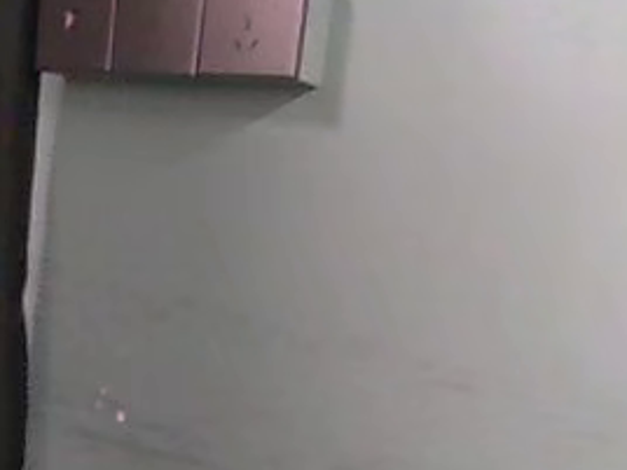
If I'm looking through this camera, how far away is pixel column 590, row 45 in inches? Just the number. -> 24.7
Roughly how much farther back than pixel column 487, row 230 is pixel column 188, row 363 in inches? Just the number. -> 4.4
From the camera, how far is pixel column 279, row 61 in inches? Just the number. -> 27.1
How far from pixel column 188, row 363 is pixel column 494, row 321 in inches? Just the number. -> 10.3
